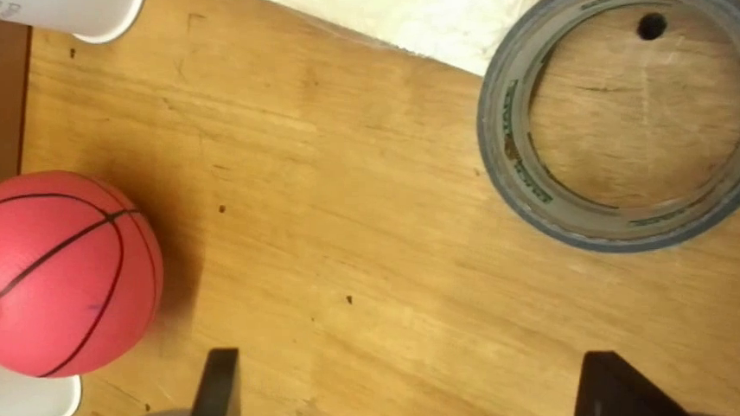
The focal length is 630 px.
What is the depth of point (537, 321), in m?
0.284
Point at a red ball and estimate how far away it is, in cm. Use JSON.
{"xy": [52, 256], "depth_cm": 30.3}
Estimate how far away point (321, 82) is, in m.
0.308
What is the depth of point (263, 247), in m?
0.356
